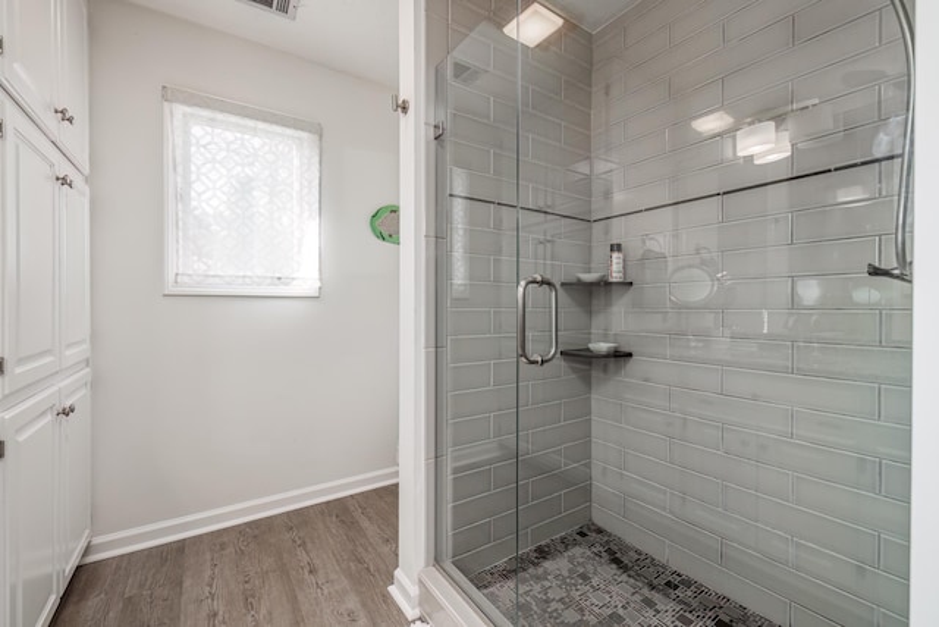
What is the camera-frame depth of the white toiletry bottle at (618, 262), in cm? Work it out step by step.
Edge pixels: (617, 243), (617, 281)
Real size across the line of sight ≈ 18.6 cm
Size in pixels = 281 − 243 = 38 px
Focal length ≈ 410 px
Depth = focal length × real size ÷ size in pixels = 410 × 18.6 ÷ 38 = 200.7 cm
